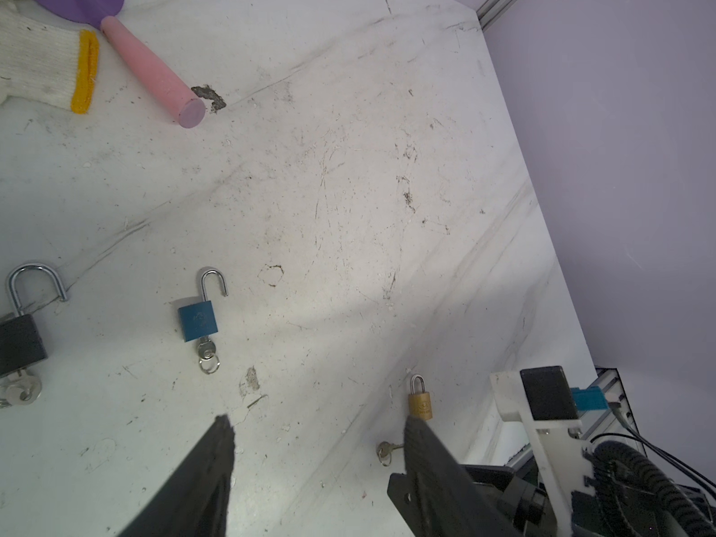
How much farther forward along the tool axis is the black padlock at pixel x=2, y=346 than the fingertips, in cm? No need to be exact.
About 8 centimeters.
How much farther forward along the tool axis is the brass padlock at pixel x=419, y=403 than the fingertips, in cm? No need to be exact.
About 16 centimeters.
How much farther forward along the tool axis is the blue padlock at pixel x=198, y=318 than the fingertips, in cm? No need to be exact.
About 13 centimeters.
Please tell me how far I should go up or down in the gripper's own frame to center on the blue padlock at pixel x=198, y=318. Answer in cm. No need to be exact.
Down: 5 centimeters.
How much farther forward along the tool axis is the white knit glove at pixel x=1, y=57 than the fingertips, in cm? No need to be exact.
About 19 centimeters.
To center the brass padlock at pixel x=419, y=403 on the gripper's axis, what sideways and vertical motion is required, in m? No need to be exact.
Right: 0.10 meters and down: 0.18 meters.
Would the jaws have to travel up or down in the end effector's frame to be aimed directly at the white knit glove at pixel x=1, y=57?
Up.
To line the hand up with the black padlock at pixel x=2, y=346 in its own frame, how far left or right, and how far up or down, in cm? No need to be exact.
Left: 19 centimeters and down: 3 centimeters.
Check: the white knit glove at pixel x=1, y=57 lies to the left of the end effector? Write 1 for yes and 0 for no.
1
